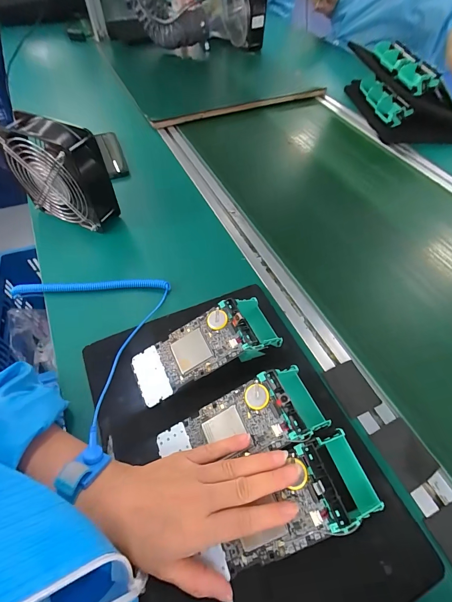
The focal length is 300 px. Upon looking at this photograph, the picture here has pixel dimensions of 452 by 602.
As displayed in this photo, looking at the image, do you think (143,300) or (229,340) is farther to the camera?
(143,300)

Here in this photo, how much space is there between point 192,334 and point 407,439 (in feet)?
0.86

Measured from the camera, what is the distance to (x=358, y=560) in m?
0.27

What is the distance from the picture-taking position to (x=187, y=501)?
0.24 m

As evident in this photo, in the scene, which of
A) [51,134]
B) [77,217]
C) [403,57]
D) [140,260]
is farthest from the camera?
[403,57]

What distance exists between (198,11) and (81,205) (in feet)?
2.58

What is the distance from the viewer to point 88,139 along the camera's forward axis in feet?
1.37

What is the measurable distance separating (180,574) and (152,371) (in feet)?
0.60

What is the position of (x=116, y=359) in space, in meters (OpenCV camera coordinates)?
(-0.130, 0.070, 0.358)

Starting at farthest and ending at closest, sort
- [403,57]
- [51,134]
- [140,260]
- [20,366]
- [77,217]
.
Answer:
[403,57] > [140,260] > [77,217] > [51,134] > [20,366]

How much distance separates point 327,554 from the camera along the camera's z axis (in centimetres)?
27.3

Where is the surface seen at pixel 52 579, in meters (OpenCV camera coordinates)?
(-0.103, 0.165, 0.178)

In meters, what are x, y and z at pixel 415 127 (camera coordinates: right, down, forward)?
(0.443, -0.406, 0.704)

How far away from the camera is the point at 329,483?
10.17 inches

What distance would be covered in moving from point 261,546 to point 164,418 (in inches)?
6.05

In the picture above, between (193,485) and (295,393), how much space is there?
145 millimetres

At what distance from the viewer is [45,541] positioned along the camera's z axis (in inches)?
7.38

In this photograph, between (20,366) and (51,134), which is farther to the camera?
(51,134)

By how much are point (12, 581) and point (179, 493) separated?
0.11 meters

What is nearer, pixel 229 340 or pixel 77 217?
pixel 229 340

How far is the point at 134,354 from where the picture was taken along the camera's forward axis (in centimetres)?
36.4

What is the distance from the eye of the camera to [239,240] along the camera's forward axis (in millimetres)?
510

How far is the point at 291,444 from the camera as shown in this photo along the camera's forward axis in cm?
27.9
